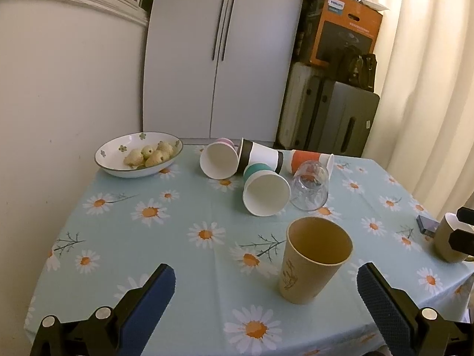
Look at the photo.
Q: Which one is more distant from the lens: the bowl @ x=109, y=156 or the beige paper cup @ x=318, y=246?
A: the bowl
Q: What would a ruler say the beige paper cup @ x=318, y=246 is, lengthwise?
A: approx. 96 mm
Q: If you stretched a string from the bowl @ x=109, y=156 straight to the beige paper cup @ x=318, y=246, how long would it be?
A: approx. 481 mm
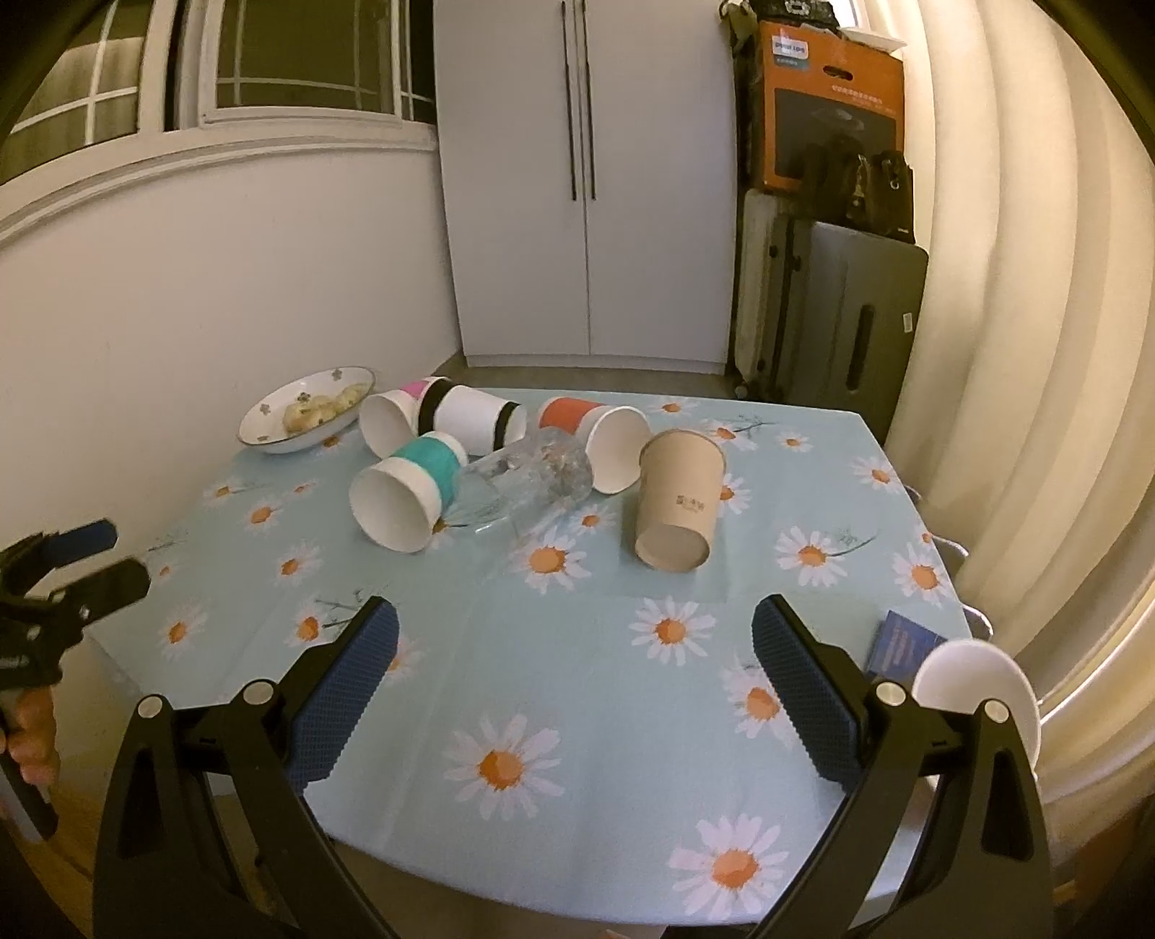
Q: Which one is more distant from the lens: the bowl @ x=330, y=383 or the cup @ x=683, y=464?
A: the bowl
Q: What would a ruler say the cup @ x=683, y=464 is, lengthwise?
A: approx. 105 mm
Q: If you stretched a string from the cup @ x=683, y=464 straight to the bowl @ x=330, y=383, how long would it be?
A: approx. 527 mm
